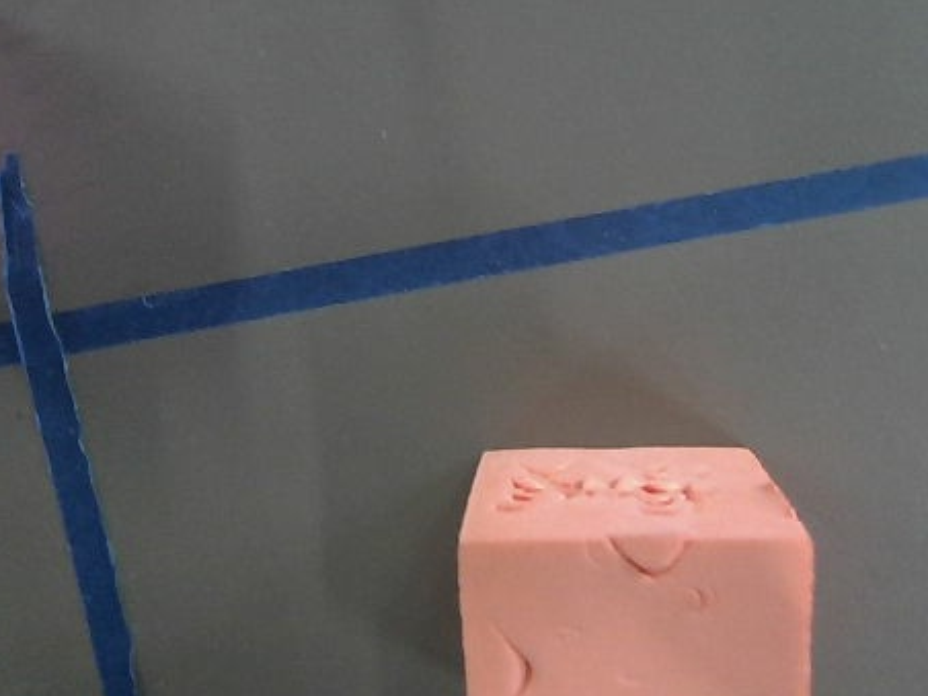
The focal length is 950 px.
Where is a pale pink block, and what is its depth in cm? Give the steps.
Position in the image: (639, 582)
Opposite edges: (462, 607), (809, 607)
Span in the image = 809 - 462 = 347 px
True span ~ 5.8 cm
Distance from the camera = focal length * true span / span in the image = 950 * 5.8 / 347 = 15.9 cm
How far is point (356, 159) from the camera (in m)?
0.21
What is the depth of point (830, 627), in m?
0.22
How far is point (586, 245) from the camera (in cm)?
21.5
